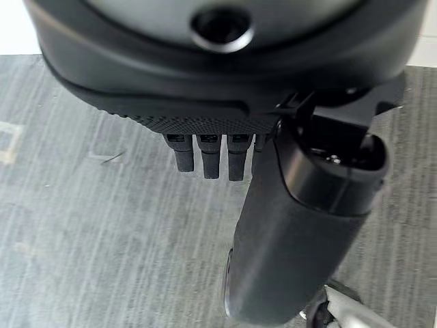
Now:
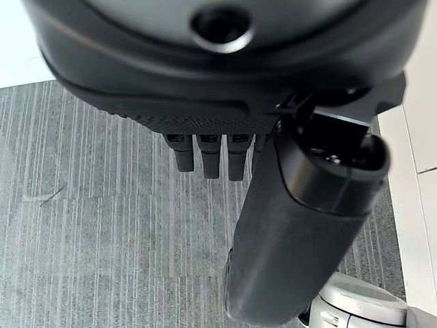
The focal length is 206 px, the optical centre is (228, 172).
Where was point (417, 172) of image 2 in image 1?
out of view
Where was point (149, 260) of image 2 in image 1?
[178, 237]
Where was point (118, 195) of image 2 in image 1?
[166, 170]
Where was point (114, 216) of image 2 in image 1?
[158, 188]
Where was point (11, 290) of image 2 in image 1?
[60, 229]
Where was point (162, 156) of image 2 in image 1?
hidden
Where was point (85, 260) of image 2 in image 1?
[125, 220]
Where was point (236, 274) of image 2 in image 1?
on the gripper
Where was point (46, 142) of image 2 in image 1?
hidden
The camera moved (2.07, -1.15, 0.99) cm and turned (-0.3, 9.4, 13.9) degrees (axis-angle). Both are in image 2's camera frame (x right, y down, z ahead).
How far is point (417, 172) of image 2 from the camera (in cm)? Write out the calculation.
In image 1: out of view, so can't triangulate
Estimated depth ≈ 42.6 cm
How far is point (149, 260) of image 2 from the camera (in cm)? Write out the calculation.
In image 1: (178, 237)
Lens distortion: small
With the camera's turn undone = (178, 237) rotated by (0.3, -9.4, -13.9) degrees = (159, 254)
Disparity in x = 159 - 149 = 10 px
Pixels from centre = 159 - 228 = -69 px
Depth = (focal length × move right - pixels from centre × move ahead) / disparity = (206 × 2.07 - (-69) × 0.99) / 10 = (426.42 - (-68.31)) / 10 = 494.73 / 10 = 49.5 cm
